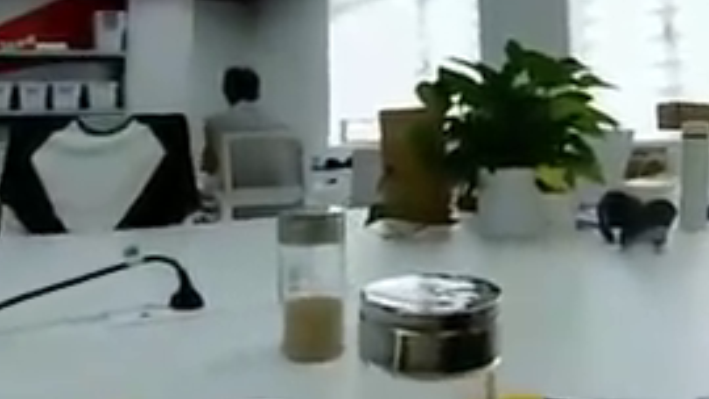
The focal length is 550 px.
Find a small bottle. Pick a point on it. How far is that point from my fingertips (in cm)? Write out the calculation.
Where the fingertips would meet: pixel (301, 385), depth ~ 12.4 cm
Small bottle: pixel (308, 232), depth ~ 42.5 cm
Forward = object depth - fingertip depth = 42.5 - 12.4 = 30.1 cm
Right of the fingertips ~ 0.0 cm
Down from the fingertips ~ -0.5 cm
Straight-line distance = sqrt(forward**2 + right**2 + down**2) = sqrt(30.1**2 + 0.0**2 + (-0.5)**2) = 30.1 cm
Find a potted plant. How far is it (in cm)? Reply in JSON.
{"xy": [518, 119], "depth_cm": 93.4}
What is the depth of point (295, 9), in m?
4.97
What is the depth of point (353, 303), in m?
0.60
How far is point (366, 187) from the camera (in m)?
2.31
